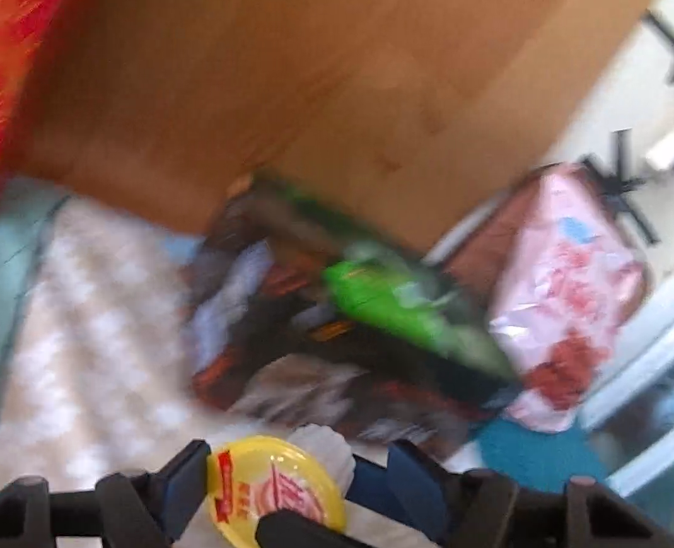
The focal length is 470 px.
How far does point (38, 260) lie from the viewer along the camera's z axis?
0.21 meters

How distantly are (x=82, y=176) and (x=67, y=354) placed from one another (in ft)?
0.57

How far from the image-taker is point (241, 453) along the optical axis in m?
0.14

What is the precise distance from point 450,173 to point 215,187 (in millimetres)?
195

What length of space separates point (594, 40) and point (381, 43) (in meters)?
0.19

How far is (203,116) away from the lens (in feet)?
1.02

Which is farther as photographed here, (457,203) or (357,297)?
(457,203)

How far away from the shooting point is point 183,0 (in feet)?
0.83

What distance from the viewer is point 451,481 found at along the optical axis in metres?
0.11

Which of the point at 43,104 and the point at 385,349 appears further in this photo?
the point at 43,104

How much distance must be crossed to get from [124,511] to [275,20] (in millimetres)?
295

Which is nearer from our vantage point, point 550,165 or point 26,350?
point 26,350

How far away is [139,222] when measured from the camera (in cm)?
29.3

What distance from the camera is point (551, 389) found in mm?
413

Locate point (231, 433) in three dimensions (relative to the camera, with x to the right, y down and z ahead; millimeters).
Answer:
(-50, 75, 211)

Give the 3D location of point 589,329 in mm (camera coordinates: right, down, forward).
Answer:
(249, 46, 412)

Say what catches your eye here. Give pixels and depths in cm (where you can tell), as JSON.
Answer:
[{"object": "white patterned cloth", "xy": [94, 349], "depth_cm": 19.4}, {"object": "pink snack bag", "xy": [567, 299], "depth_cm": 39.8}, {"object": "round yellow-lidded jelly cup", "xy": [273, 497]}]

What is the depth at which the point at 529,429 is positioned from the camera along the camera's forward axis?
0.42 m
